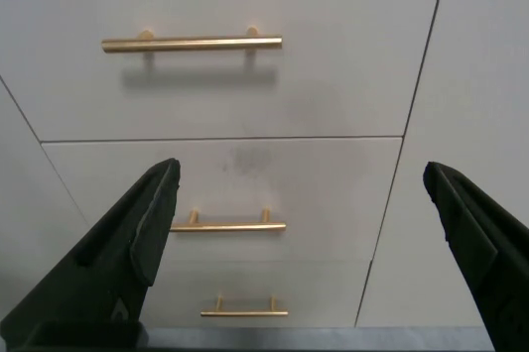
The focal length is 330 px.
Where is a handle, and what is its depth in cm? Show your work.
Position in the image: (144, 44)
Edges: (101, 42), (281, 37)
Span in pixels = sqrt((281 - 101)^2 + (42 - 37)^2) = 180 px
Physical span ≈ 13.3 cm
Depth = focal length * physical span / span in pixels = 330 * 13.3 / 180 = 24.4 cm
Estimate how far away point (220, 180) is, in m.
0.36
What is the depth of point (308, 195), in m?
0.37
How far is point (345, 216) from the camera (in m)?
0.40
